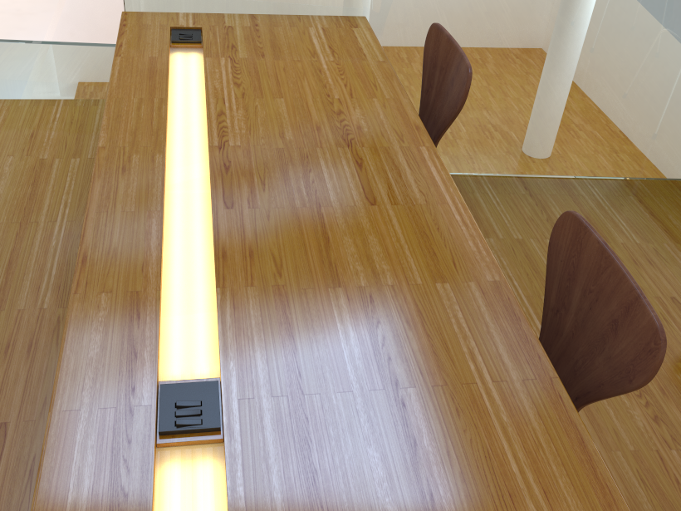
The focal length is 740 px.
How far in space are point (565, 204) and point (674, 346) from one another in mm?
751

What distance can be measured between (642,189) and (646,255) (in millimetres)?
454

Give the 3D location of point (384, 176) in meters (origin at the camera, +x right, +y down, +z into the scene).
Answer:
(0.10, -0.17, 1.59)

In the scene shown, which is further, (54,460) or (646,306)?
(646,306)

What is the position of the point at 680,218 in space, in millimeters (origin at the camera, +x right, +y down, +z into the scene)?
(1243, -133, 2709)

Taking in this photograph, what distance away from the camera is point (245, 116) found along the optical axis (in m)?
1.76

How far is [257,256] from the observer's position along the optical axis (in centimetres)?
133

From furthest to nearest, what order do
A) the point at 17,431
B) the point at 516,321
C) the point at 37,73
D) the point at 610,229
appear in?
the point at 610,229, the point at 37,73, the point at 17,431, the point at 516,321

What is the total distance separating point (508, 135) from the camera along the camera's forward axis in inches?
108

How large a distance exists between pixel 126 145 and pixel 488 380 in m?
0.95

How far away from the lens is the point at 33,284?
5.55ft

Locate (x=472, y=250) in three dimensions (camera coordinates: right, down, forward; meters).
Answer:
(0.25, -0.01, 1.40)

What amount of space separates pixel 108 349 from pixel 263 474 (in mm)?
330

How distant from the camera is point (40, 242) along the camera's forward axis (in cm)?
182

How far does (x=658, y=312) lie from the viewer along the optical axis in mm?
2261

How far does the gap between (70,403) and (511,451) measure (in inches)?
24.5

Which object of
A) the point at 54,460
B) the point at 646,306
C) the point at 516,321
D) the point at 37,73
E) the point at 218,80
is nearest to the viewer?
the point at 54,460

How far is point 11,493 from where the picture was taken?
1253 millimetres

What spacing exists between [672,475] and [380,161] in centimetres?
103

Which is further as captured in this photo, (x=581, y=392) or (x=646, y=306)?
(x=581, y=392)

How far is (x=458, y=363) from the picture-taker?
3.79 ft

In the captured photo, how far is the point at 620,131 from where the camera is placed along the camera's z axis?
278 centimetres

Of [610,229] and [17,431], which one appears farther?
[610,229]
